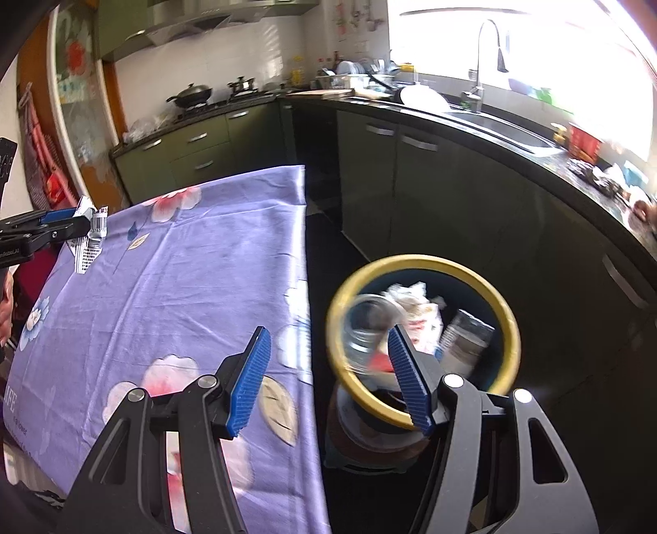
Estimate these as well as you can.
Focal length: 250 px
<question>How far is pixel (514, 216) from where the picture was taken? Tell me briefly.</question>
<answer>Along the camera's viewing axis, pixel (514, 216) is 418mm out.</answer>
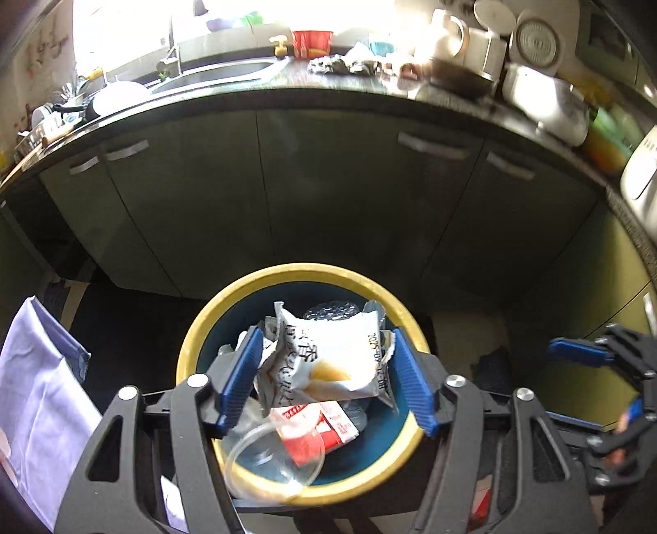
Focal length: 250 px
<question>How far is pixel (223, 453) from where the picture was taken? Tell me briefly.</question>
<answer>Along the camera's viewing axis, pixel (223, 453) is 157mm out.</answer>
